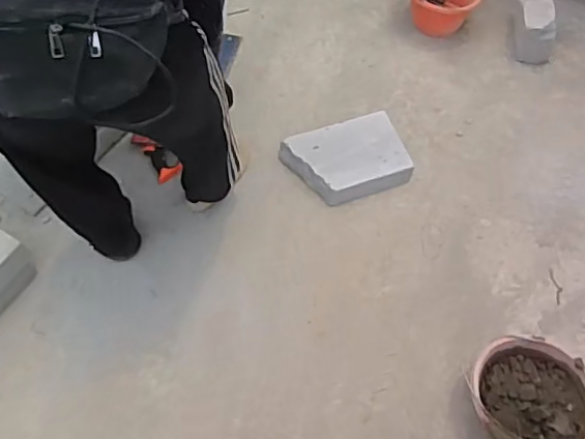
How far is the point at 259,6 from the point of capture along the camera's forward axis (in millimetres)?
2012

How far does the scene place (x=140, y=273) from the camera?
1.538 metres

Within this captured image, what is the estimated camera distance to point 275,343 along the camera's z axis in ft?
4.808

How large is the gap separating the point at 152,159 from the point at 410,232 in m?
0.745

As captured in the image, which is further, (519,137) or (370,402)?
(519,137)

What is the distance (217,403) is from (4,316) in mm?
578

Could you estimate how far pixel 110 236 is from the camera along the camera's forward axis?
146.4cm

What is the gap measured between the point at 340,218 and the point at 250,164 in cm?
29.5

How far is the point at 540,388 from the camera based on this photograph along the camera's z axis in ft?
4.137

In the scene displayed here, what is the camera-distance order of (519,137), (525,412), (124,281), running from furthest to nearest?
(519,137), (124,281), (525,412)

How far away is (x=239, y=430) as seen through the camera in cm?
139.3

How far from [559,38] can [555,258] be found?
31.23 inches

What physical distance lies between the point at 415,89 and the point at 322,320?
0.805 meters

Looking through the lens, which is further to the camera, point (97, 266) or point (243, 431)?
point (97, 266)

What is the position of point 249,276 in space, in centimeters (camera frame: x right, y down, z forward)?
(-10.1, 13.5, 153.0)

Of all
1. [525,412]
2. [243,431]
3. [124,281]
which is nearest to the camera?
[525,412]

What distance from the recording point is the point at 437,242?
1575mm

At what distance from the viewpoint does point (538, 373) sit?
127.5 cm

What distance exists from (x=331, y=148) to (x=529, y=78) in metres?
0.721

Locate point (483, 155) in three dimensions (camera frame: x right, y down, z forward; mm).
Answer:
(558, -189, 1688)

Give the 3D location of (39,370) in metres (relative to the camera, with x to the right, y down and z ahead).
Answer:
(-0.576, 0.338, 1.497)

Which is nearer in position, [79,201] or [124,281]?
[79,201]

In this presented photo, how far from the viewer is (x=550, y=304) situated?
147.8 cm
